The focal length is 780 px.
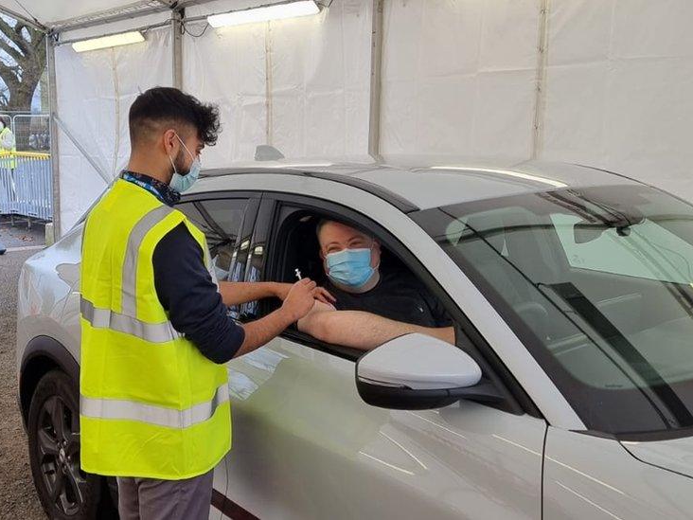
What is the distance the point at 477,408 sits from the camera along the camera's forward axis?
1.79 meters

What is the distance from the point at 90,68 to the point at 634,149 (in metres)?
7.65

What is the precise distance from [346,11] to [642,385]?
19.3ft

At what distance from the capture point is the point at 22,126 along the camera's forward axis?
1848cm

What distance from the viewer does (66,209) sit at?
11267mm

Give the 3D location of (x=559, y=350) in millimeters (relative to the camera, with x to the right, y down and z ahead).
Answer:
(489, 210, 1815)

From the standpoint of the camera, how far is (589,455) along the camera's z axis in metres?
1.60

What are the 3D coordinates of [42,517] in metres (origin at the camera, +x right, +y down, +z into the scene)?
(-1.44, 1.22, 3.64)

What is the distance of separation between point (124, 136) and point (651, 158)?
6.77 m

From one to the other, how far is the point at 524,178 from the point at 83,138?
30.4ft

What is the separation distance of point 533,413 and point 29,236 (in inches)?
558

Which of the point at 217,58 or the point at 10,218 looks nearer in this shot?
the point at 217,58

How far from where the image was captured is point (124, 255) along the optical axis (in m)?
2.04

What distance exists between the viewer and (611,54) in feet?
17.3

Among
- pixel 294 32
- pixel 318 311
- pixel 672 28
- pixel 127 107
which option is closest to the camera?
pixel 318 311

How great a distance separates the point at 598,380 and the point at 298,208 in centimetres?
109

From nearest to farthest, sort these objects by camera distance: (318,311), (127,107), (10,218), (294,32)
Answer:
(318,311)
(294,32)
(127,107)
(10,218)

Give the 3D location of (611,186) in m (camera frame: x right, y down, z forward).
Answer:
(0.87, -0.24, 2.61)

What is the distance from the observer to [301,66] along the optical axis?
7584 millimetres

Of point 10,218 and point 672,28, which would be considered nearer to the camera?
point 672,28

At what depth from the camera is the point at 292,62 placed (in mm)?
7690

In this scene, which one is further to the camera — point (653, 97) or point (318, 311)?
point (653, 97)

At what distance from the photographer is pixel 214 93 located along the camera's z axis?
869cm
